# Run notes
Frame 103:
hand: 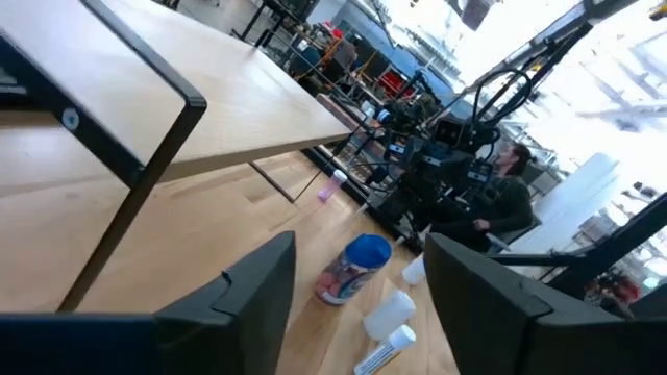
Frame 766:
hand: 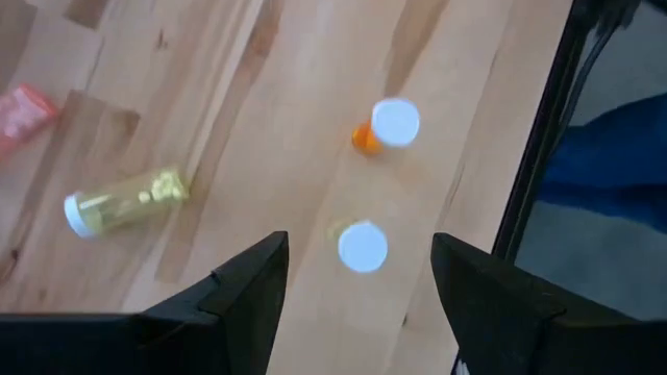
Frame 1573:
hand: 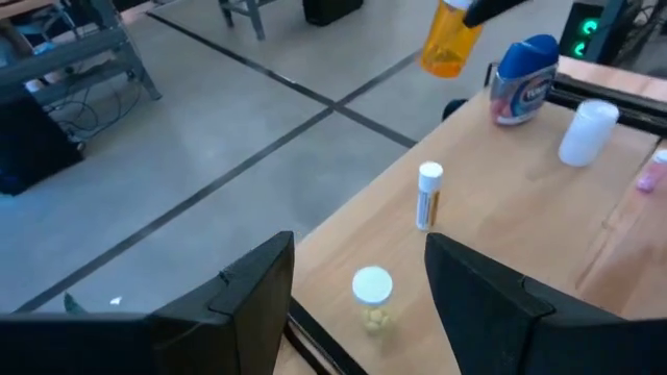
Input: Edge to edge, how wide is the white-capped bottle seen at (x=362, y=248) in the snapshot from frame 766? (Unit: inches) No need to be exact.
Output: Edge to edge, the white-capped bottle seen at (x=362, y=248) in the snapshot from frame 766 spans 1 inch.
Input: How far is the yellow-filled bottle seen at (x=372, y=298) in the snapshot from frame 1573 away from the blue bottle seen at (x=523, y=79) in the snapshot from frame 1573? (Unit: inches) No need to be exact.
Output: From the yellow-filled bottle seen at (x=372, y=298) in the snapshot from frame 1573 to the blue bottle seen at (x=523, y=79) in the snapshot from frame 1573 it is 12 inches.
